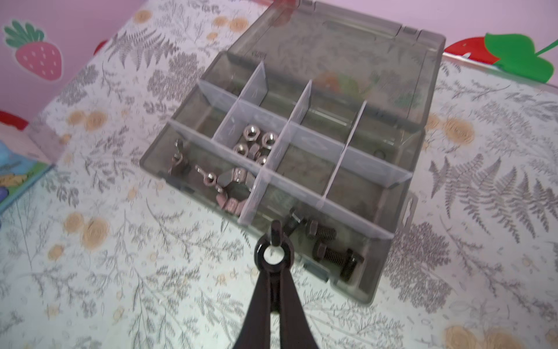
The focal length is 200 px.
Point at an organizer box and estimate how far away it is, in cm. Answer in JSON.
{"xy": [359, 291], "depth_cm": 19.3}
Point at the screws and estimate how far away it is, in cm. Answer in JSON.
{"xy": [324, 233], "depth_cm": 22.9}
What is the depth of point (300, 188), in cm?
20.7
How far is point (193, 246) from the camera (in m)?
0.256
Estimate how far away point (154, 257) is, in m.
0.256
